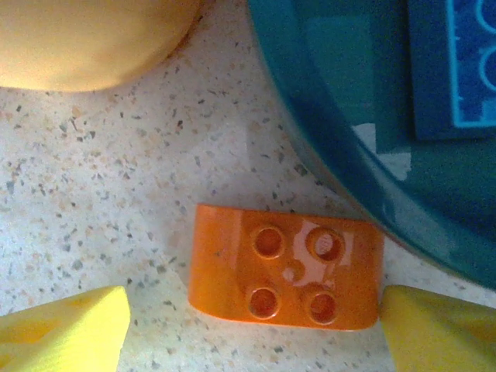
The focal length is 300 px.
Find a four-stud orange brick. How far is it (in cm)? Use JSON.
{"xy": [284, 277], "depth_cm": 8.4}
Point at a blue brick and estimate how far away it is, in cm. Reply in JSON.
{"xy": [453, 69], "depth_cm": 7.9}
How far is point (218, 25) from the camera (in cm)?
10.6
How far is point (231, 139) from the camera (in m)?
0.105
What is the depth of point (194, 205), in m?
0.104
